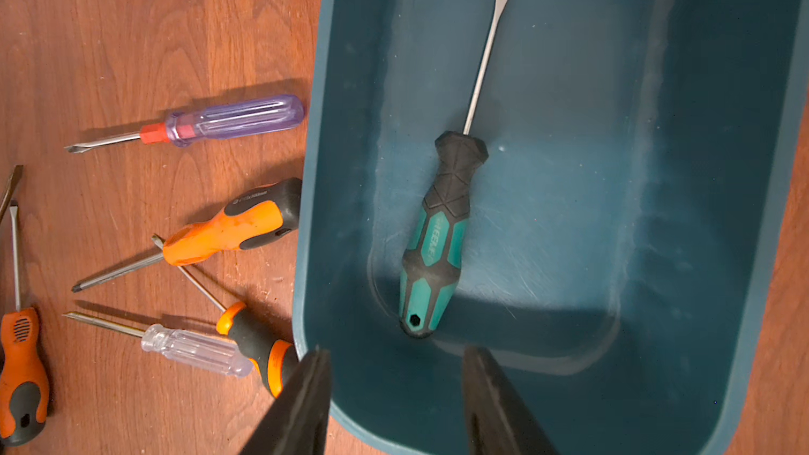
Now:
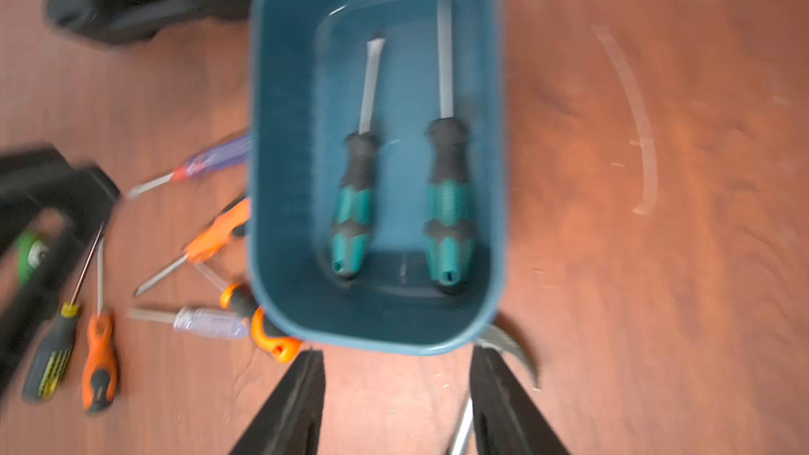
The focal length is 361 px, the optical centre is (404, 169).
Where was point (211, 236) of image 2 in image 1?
[208, 236]
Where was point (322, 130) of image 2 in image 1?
[392, 111]
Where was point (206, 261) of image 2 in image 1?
[191, 266]
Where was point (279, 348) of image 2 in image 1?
hidden
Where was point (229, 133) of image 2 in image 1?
[237, 86]
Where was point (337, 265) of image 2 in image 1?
[413, 319]
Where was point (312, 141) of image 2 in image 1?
[377, 127]
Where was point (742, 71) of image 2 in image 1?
out of view
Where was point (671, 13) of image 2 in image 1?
out of view
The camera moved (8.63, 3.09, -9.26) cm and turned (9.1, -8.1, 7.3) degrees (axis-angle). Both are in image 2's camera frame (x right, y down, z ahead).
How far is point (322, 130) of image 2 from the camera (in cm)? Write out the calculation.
In image 1: (392, 111)
Lens distortion: small
Corrected for the turn = (392, 111) rotated by (-9.1, 8.1, -7.3) degrees = (439, 167)
Disparity in x = 439 − 322 = 117 px
Pixels from centre = 439 − 404 = 35 px
Depth = (focal length × move right − pixels from centre × move ahead) ÷ disparity = (361 × 8.63 − 35 × (-9.26)) ÷ 117 = (3115.43 − (-324.1)) ÷ 117 = 3439.53 ÷ 117 = 29.4 cm
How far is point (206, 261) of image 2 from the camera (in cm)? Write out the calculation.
In image 1: (191, 266)
Lens distortion: small
Corrected for the turn = (191, 266) rotated by (-9.1, 8.1, -7.3) degrees = (261, 345)
Disparity in y = 345 − 261 = 84 px
Pixels from centre = 345 − 169 = 176 px
Depth = (focal length × move down − pixels from centre × move ahead) ÷ disparity = (361 × 3.09 − 176 × (-9.26)) ÷ 84 = (1115.49 − (-1629.76)) ÷ 84 = 2745.25 ÷ 84 = 32.7 cm
